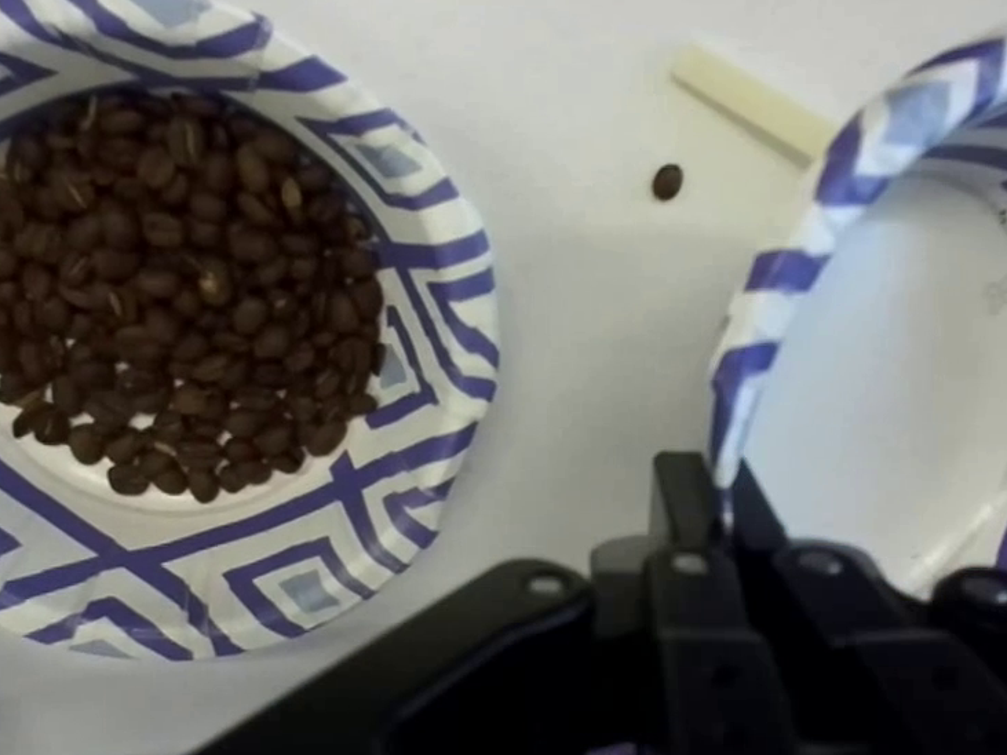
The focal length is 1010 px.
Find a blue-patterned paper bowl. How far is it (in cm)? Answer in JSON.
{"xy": [156, 576], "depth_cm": 24.4}
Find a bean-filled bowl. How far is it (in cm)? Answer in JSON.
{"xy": [126, 256], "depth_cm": 22.6}
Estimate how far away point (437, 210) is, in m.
0.210
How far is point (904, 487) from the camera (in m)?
0.214
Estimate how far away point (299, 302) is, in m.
0.239
